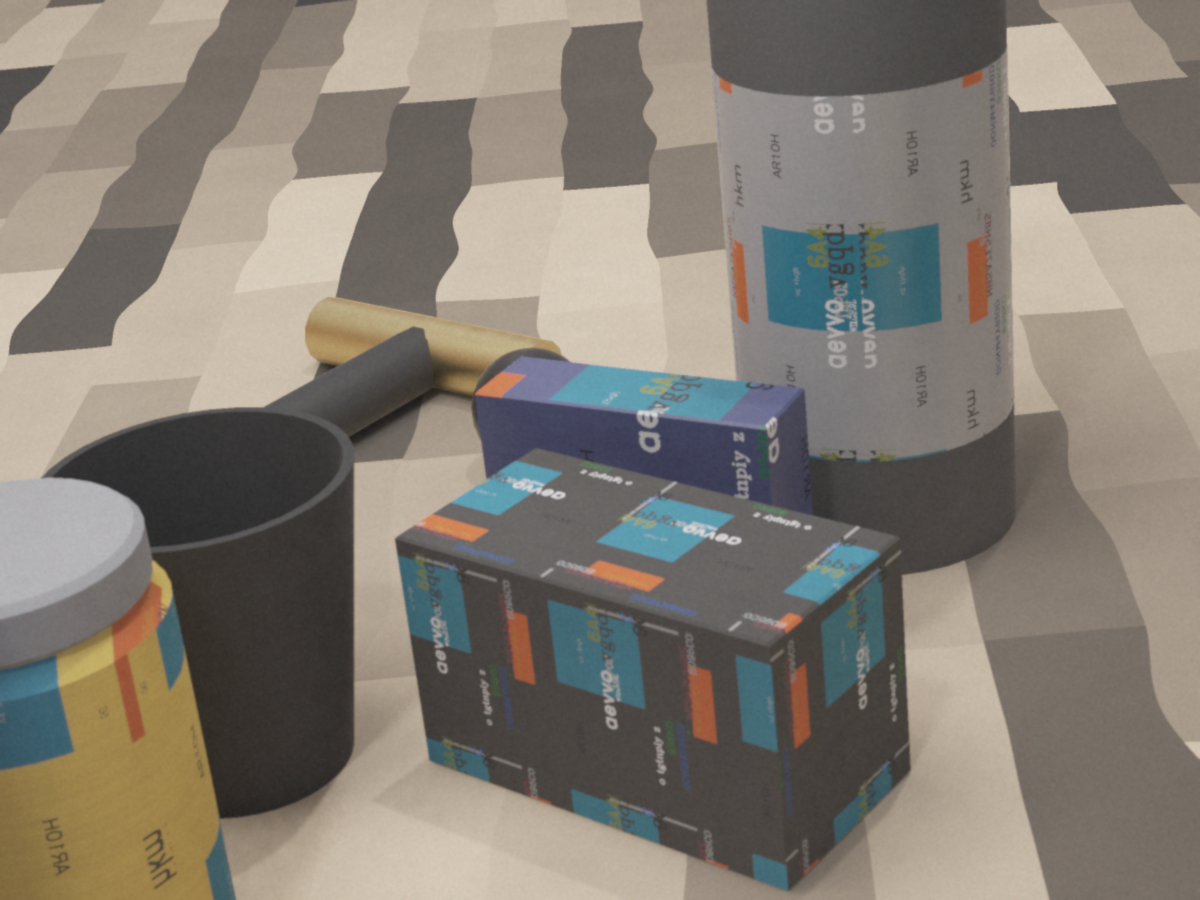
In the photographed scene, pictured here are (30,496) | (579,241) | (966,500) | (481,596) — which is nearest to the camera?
(30,496)

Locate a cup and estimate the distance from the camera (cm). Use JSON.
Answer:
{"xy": [251, 584], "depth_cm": 56.4}

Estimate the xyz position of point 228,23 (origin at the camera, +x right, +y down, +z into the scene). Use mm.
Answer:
(-240, -276, 1425)

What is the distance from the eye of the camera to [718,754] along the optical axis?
543 mm

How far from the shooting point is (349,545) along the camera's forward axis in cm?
59.4

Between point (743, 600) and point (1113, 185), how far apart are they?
1.687ft

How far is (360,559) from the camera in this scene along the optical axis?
2.403 feet

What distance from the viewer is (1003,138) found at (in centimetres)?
65.3

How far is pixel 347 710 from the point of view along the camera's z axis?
0.614 meters

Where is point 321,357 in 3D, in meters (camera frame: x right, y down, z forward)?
(-0.111, -0.037, 0.877)

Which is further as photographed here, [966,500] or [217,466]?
[966,500]

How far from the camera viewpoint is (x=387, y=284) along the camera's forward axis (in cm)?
96.4

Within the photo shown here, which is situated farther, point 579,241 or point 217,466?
point 579,241

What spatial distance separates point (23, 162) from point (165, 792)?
75.4cm

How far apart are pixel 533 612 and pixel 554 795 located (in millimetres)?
57

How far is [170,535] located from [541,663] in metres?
0.129

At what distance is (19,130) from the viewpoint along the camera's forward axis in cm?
124.5

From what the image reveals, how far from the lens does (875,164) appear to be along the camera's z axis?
0.630 meters
